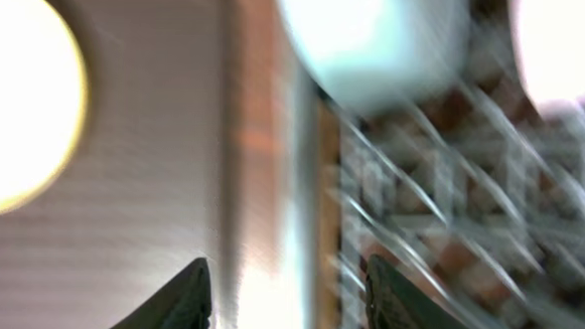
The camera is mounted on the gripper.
I'd like the distance from the camera to the surface at [164, 43]. 25.0 cm
I'd like the distance from the camera to the surface at [361, 102]. 16.8 cm
I'd like the distance from the camera to the plate located at [13, 97]. 25.0 cm
I'd like the distance from the camera to the light blue bowl located at [376, 36]. 14.4 cm
I'd like the distance from the camera to the surface at [270, 212]. 24.7 cm
